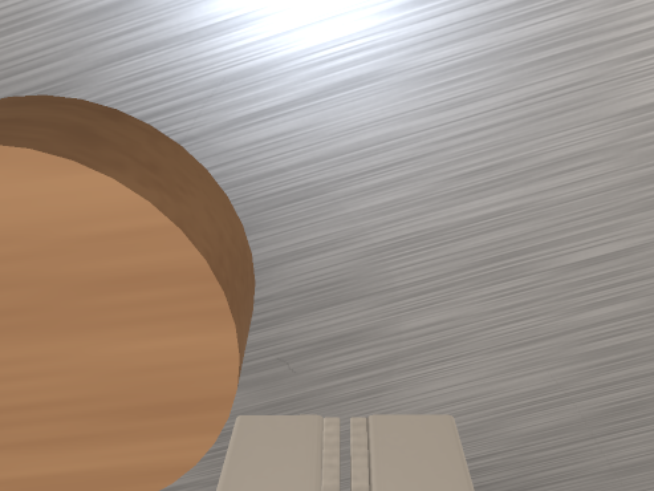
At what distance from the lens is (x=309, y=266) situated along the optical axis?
13.7 centimetres

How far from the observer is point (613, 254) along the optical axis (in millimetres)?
135

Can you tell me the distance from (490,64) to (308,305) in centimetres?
5.0

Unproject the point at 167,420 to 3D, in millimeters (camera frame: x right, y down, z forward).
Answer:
(-24, 26, 124)

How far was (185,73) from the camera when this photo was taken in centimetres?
12.3

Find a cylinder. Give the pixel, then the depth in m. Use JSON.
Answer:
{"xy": [32, 307], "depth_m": 0.116}

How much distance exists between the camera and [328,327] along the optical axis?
14.2 centimetres

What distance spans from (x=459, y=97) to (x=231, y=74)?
0.035 meters

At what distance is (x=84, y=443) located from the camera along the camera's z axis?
0.414 feet

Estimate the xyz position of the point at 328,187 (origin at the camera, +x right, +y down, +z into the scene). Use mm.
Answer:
(0, -9, 131)

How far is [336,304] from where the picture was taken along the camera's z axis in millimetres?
140

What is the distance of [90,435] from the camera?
125 millimetres

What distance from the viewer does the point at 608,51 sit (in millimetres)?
120
